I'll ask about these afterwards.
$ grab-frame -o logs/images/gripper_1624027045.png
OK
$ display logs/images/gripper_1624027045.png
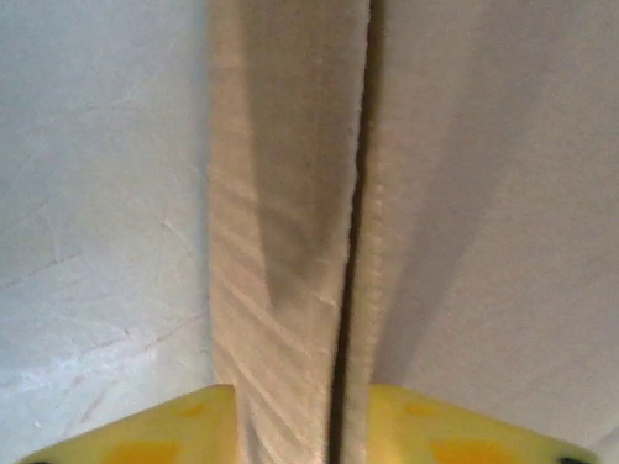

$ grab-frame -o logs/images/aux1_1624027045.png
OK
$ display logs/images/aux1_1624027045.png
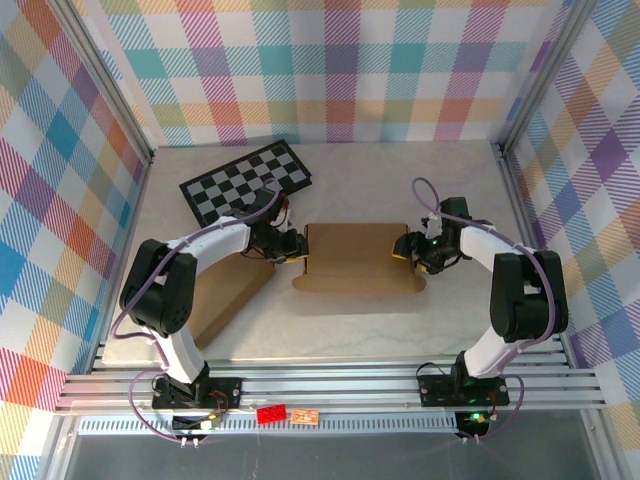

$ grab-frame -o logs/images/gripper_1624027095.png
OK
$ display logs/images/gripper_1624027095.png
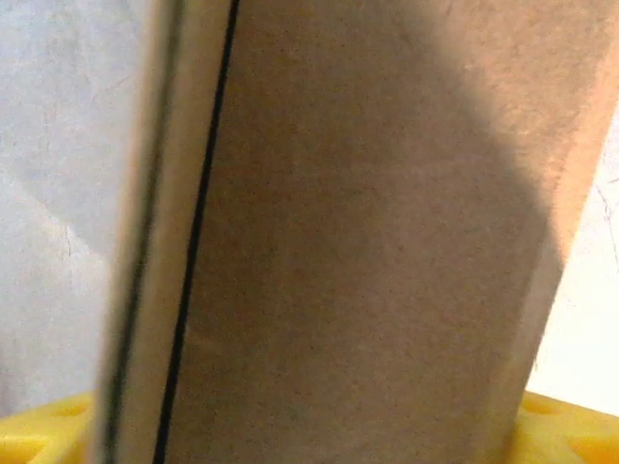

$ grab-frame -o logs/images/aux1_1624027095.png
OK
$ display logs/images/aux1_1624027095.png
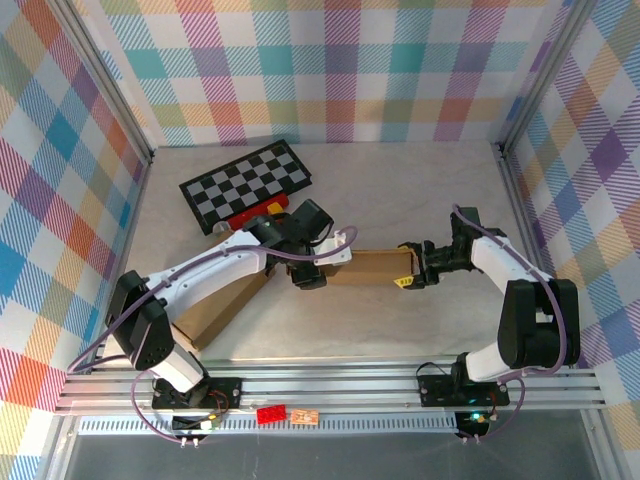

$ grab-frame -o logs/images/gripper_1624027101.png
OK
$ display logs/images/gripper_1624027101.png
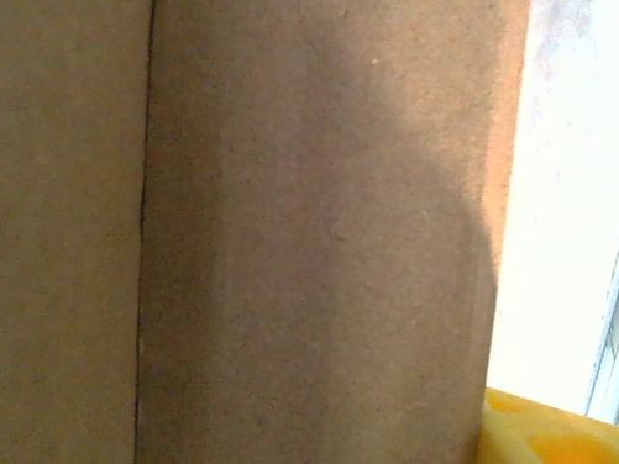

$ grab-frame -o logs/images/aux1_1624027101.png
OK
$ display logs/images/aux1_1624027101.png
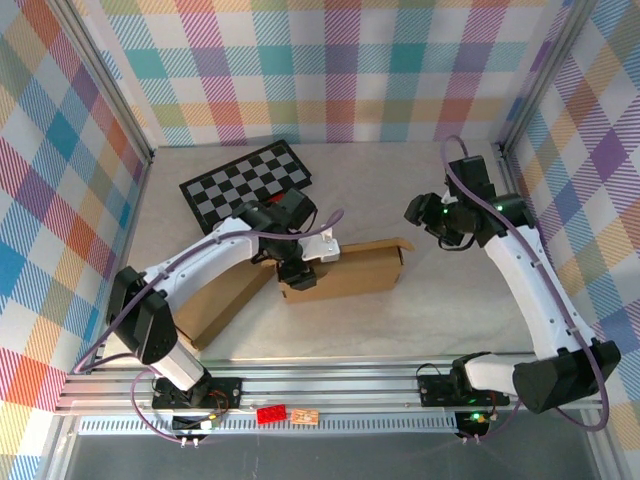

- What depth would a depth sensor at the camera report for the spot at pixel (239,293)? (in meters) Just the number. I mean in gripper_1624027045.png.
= 0.12
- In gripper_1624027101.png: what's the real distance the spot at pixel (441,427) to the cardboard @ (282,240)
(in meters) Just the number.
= 0.03
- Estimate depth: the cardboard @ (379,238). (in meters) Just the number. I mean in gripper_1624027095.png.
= 0.07
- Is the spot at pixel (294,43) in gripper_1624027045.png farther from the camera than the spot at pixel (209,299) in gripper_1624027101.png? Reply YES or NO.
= YES
